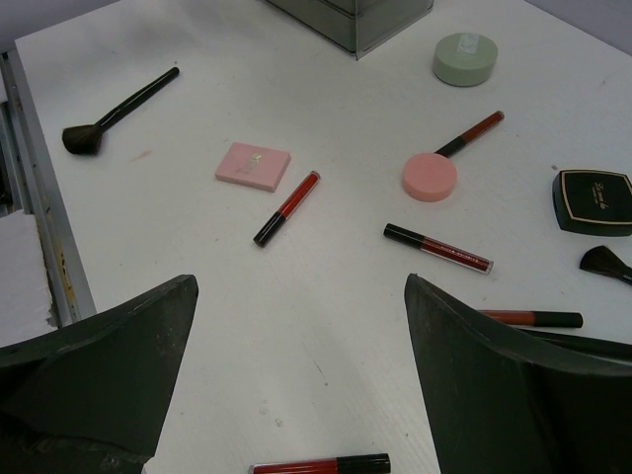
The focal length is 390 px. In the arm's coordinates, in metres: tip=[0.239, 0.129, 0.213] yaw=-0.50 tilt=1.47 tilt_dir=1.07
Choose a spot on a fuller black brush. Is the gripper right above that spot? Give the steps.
Fuller black brush: at (599, 261)
Where the gripper would land: (325, 396)
Gap right in the picture ~ 0.248 m
Gap up in the picture ~ 0.108 m
Picture right, in the arm's axes = (cos(yaw), sin(yaw)) = (cos(-0.50), sin(-0.50)) = (0.878, -0.479)
Picture up, in the arm's axes = (-sin(yaw), cos(yaw)) = (0.479, 0.878)
Move = gap right * picture right + gap up * picture up = 0.248 * (0.878, -0.479) + 0.108 * (0.479, 0.878) = (0.269, -0.024) m
Goal = tip + move = (0.239, 0.129) + (0.269, -0.024) = (0.508, 0.105) m
Length of the move = sqrt(0.269**2 + (-0.024)**2) = 0.270 m
Lined up (within 0.02 m)? 0.270 >= 0.02, so no
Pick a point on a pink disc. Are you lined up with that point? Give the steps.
Pink disc: at (429, 172)
Where the gripper would land: (325, 396)
Gap right in the picture ~ 0.112 m
Gap up in the picture ~ 0.216 m
Picture right, in the arm's axes = (cos(yaw), sin(yaw)) = (cos(-0.50), sin(-0.50)) = (0.878, -0.479)
Picture up, in the arm's axes = (-sin(yaw), cos(yaw)) = (0.479, 0.878)
Move = gap right * picture right + gap up * picture up = 0.112 * (0.878, -0.479) + 0.216 * (0.479, 0.878) = (0.202, 0.136) m
Goal = tip + move = (0.239, 0.129) + (0.202, 0.136) = (0.441, 0.265) m
Length of the move = sqrt(0.202**2 + 0.136**2) = 0.244 m
Lined up (within 0.02 m)? 0.244 >= 0.02, so no
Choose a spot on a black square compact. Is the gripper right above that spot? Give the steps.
Black square compact: at (591, 199)
Where the gripper would land: (325, 396)
Gap right in the picture ~ 0.257 m
Gap up in the picture ~ 0.168 m
Picture right, in the arm's axes = (cos(yaw), sin(yaw)) = (cos(-0.50), sin(-0.50)) = (0.878, -0.479)
Picture up, in the arm's axes = (-sin(yaw), cos(yaw)) = (0.479, 0.878)
Move = gap right * picture right + gap up * picture up = 0.257 * (0.878, -0.479) + 0.168 * (0.479, 0.878) = (0.306, 0.024) m
Goal = tip + move = (0.239, 0.129) + (0.306, 0.024) = (0.545, 0.153) m
Length of the move = sqrt(0.306**2 + 0.024**2) = 0.307 m
Lined up (within 0.02 m)? 0.307 >= 0.02, so no
